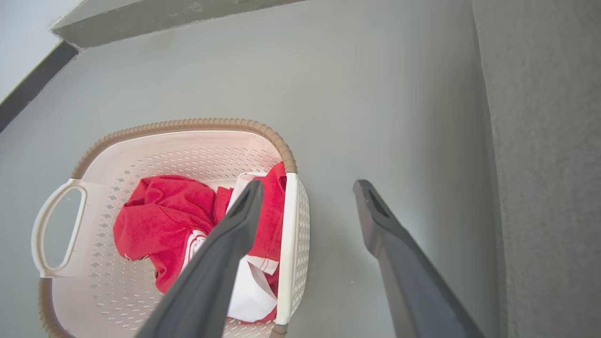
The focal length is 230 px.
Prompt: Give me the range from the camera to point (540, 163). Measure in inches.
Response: 4.9 inches

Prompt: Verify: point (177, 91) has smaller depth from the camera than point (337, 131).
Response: no

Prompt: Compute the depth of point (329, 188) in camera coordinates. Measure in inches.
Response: 12.8 inches

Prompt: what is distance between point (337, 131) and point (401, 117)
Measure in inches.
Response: 3.7 inches

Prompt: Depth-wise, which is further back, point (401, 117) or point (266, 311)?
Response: point (401, 117)

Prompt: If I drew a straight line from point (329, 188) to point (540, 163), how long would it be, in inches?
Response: 8.9 inches

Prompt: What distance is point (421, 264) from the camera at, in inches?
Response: 2.6 inches

